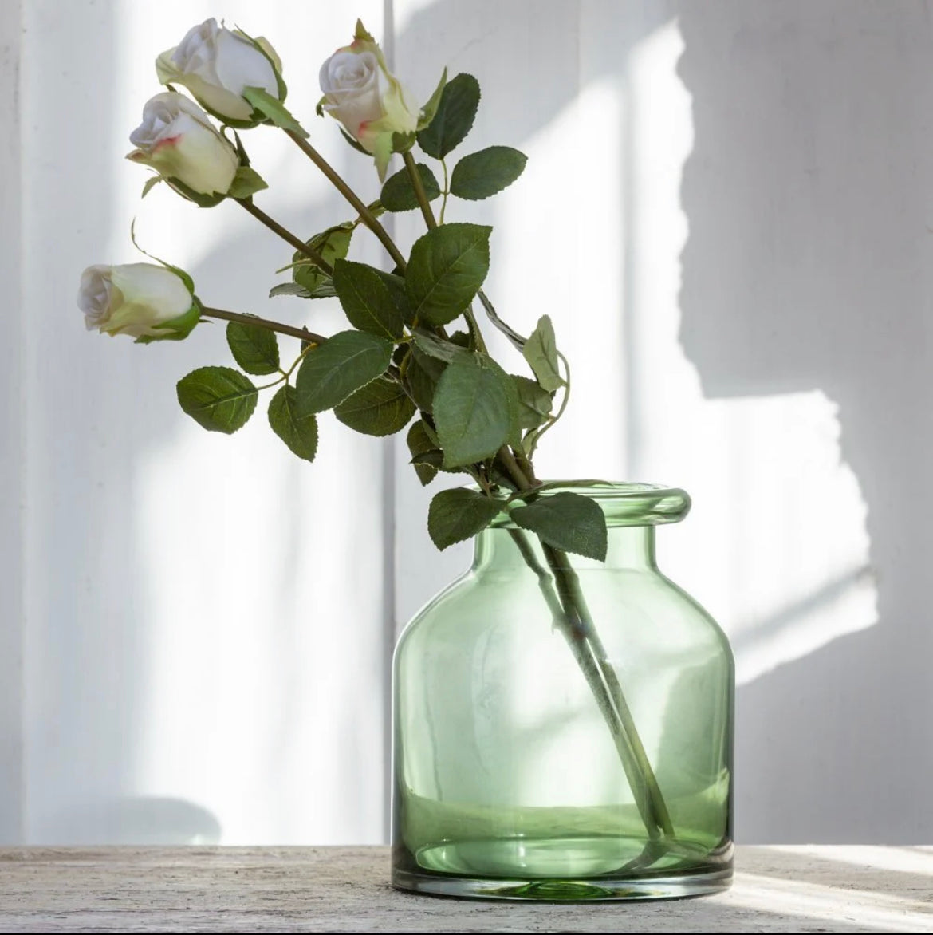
- For a two-finger grasp, how wide is the green glass vase at 564,722? No need to be exact.
- Around 7 in.
- So how long's the bouquet of white roses at 381,311? No need to be exact.
- Around 18 in.
- From where this photo was taken, how far away is the bouquet of white roses at 381,311? No need to be exact.
- Around 35 in.
